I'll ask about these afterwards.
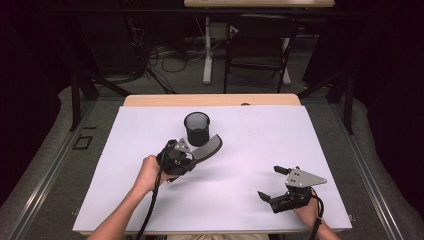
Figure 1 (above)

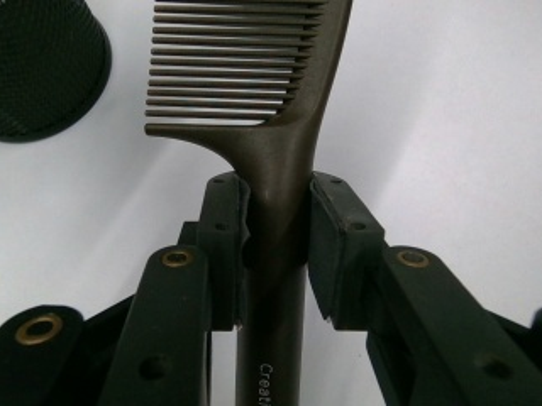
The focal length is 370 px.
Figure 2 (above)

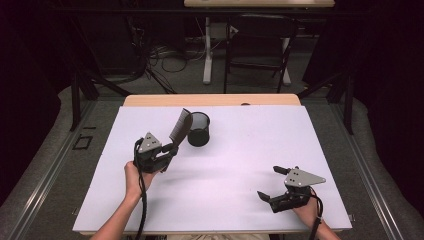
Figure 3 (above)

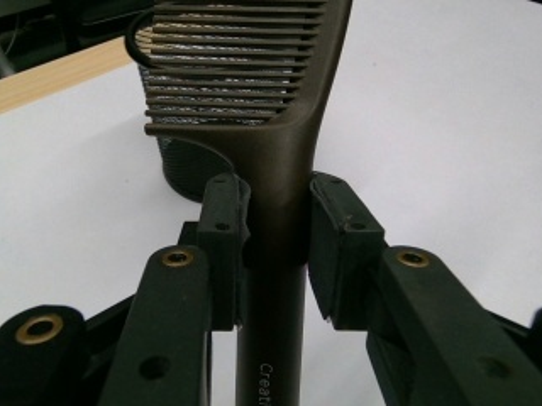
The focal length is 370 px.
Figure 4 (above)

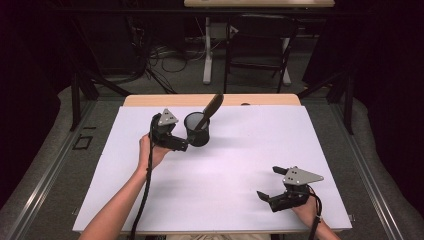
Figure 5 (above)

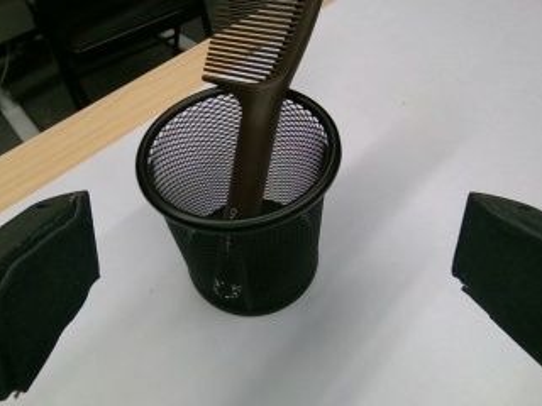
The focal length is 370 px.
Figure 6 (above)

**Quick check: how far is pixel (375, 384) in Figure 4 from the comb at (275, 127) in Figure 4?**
Roughly 14.1 cm in a straight line.

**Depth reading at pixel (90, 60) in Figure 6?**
Its depth is about 90.4 cm.

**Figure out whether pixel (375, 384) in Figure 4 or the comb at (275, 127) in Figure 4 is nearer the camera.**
Should be the comb at (275, 127) in Figure 4.

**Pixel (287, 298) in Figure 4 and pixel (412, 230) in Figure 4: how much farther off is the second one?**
That's about 13.4 cm.

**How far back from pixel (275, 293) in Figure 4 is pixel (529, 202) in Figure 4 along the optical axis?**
About 15.5 cm further away.

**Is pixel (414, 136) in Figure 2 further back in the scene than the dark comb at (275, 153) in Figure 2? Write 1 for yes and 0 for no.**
1

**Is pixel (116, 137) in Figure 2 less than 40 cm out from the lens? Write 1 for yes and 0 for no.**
1

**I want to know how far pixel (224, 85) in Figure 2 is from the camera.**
Somewhere near 10.0 cm.

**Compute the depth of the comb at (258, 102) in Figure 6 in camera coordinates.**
Estimated at 16.6 cm.

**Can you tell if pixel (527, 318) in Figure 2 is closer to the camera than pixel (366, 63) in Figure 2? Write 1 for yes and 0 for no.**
1

